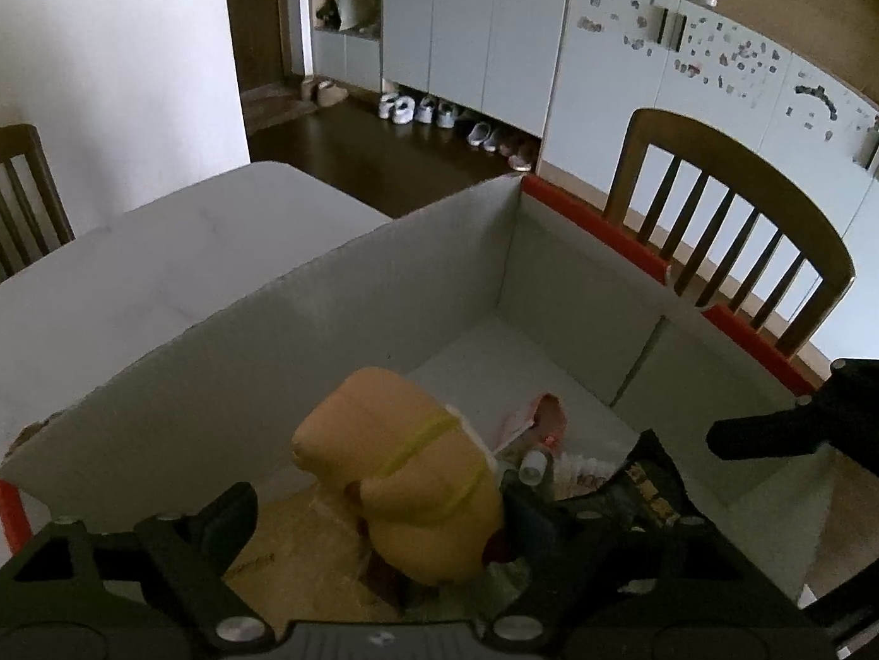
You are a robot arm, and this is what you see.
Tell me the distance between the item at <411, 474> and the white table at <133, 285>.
310 mm.
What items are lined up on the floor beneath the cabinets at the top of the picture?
Pairs of shoes
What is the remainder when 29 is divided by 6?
The remainder is 5.
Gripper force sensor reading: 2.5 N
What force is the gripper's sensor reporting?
2.5 N
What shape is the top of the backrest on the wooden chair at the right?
The top of the backrest is curved like an arch.
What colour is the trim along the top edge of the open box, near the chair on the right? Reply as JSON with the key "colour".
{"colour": "red"}
